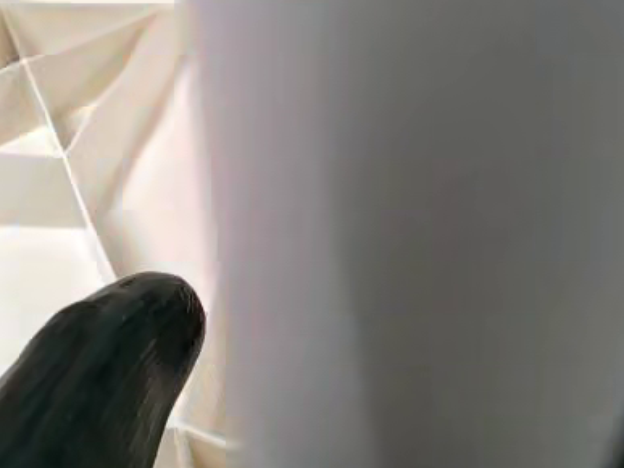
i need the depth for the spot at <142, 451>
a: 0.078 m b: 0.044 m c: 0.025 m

a

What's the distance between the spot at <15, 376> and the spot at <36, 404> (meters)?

0.009 m

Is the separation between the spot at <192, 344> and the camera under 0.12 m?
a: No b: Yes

b

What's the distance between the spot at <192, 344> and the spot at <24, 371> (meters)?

0.023 m

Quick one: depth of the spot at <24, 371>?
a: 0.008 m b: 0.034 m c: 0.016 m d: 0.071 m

d

